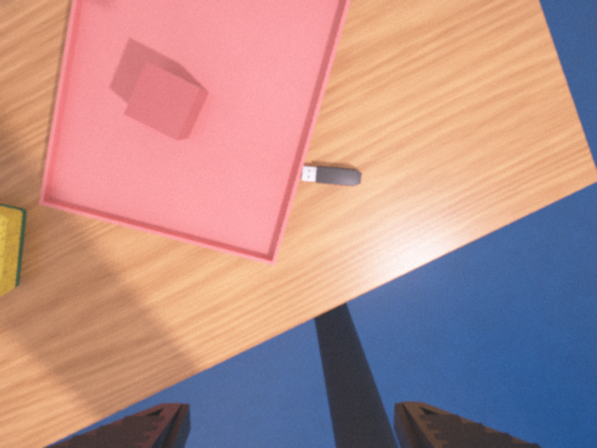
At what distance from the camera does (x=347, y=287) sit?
1.335 ft

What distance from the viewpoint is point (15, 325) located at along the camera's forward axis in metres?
0.40

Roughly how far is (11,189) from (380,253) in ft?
1.06

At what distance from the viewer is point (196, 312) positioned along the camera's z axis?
1.335ft

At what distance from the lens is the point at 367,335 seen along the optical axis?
119.3 cm

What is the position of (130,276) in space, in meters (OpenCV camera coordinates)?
(-0.151, 0.047, 0.397)

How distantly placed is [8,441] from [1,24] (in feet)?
1.25

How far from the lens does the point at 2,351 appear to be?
0.41m

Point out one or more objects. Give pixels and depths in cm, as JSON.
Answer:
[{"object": "USB stick", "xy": [332, 175], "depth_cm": 37.4}, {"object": "tray", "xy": [229, 136], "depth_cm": 37.0}, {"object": "block", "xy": [165, 102], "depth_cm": 32.2}]

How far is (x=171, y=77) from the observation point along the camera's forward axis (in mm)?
319

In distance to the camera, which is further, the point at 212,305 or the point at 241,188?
the point at 212,305

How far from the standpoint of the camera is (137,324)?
0.41 meters

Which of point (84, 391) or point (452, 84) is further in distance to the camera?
point (84, 391)

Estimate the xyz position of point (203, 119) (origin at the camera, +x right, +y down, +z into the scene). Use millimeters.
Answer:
(-79, -87, 366)

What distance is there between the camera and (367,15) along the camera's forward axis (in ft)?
1.17

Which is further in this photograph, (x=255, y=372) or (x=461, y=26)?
(x=255, y=372)

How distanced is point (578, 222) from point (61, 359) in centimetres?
120.6

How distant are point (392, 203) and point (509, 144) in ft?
0.37
